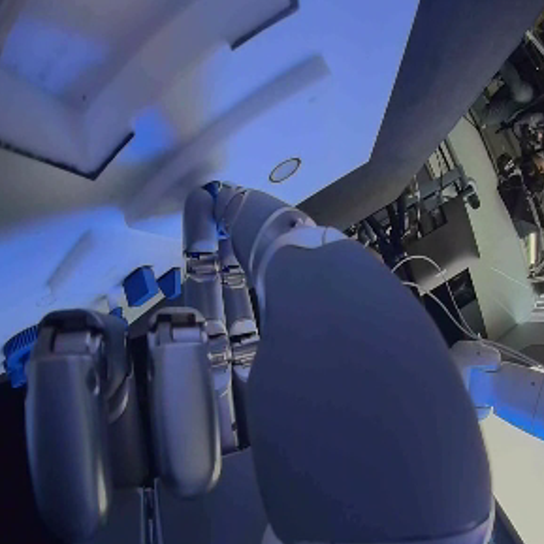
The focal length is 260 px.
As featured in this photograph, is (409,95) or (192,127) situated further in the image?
(409,95)

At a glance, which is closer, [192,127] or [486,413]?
[192,127]

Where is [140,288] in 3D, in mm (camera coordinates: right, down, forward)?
(-91, 8, 163)

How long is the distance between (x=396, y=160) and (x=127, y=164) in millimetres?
315

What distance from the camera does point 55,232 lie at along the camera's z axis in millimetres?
93

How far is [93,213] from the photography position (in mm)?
101

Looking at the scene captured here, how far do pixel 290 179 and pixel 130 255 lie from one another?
4.62 inches

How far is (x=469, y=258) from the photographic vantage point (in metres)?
1.25

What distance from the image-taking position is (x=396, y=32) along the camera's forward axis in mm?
91

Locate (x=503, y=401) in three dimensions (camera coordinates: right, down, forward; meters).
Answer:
(0.410, 0.177, 0.310)

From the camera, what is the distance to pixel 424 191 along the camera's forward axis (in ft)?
4.12

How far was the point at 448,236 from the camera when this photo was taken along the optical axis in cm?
127.2

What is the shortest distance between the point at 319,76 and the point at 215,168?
0.06m

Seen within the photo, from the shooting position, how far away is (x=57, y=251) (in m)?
0.10

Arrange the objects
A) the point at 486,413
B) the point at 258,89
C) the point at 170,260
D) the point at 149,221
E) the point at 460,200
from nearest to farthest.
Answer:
1. the point at 258,89
2. the point at 149,221
3. the point at 170,260
4. the point at 486,413
5. the point at 460,200

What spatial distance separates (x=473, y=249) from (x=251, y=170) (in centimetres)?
162.3

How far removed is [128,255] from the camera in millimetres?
148

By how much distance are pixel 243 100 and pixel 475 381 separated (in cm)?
49.2

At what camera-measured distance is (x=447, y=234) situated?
1275 millimetres

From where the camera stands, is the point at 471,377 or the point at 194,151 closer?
the point at 194,151

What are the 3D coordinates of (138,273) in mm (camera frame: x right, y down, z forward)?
(-93, 0, 164)

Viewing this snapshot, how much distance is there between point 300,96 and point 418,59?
88mm

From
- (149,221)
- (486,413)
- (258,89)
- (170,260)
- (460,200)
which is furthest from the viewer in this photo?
(460,200)
